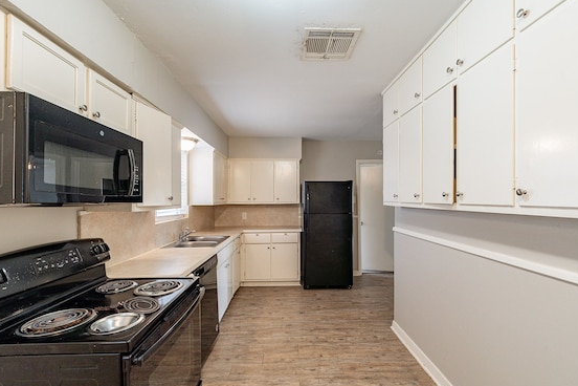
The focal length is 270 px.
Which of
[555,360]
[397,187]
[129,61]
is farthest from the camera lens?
[397,187]

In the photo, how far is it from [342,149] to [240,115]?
7.43ft

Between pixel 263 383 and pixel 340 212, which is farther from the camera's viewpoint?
pixel 340 212

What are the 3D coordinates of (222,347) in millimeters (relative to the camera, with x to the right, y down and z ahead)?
(-621, 1449, 2539)

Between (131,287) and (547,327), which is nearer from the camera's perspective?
(547,327)

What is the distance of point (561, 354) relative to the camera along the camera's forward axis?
1126 mm

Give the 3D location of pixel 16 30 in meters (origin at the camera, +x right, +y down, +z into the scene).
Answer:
(-1.02, -0.60, 1.04)

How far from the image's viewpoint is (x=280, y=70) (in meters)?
2.37

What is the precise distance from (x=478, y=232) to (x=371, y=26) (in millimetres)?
1454

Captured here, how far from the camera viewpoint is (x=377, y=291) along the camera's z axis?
4120 mm

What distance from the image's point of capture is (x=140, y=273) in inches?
71.7

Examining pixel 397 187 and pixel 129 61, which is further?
pixel 397 187

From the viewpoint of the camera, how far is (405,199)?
236cm

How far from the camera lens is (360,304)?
357cm

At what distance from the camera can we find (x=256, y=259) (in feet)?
14.3

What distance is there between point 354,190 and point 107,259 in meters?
4.20

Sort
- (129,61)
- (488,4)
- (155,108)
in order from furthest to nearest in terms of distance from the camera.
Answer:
1. (155,108)
2. (129,61)
3. (488,4)

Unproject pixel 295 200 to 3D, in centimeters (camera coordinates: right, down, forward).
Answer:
(12, 14, 478)

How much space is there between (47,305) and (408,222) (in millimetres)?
2604

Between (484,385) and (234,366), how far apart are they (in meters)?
1.76

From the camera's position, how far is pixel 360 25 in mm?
1781

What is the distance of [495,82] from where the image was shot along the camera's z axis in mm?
1361

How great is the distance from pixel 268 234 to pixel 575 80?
12.6 feet
